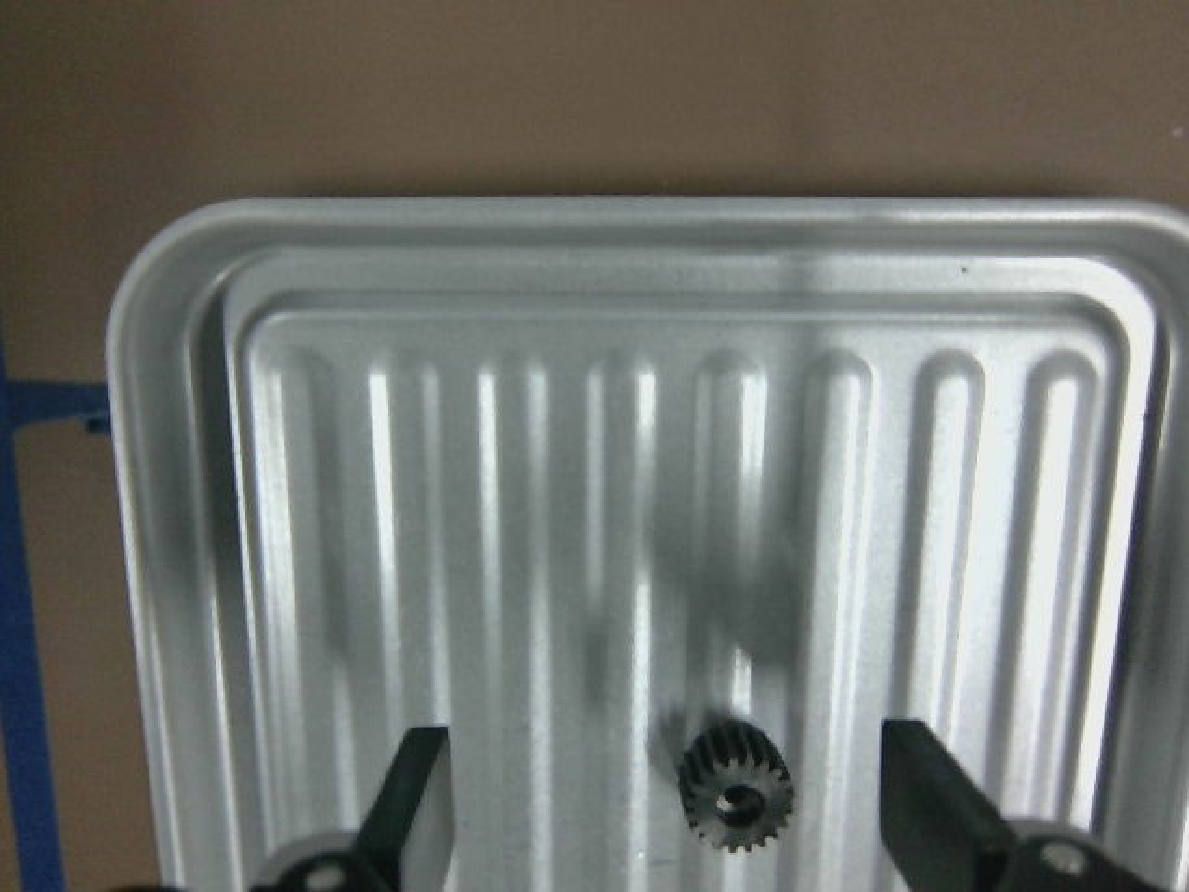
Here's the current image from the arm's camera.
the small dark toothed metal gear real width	2 cm
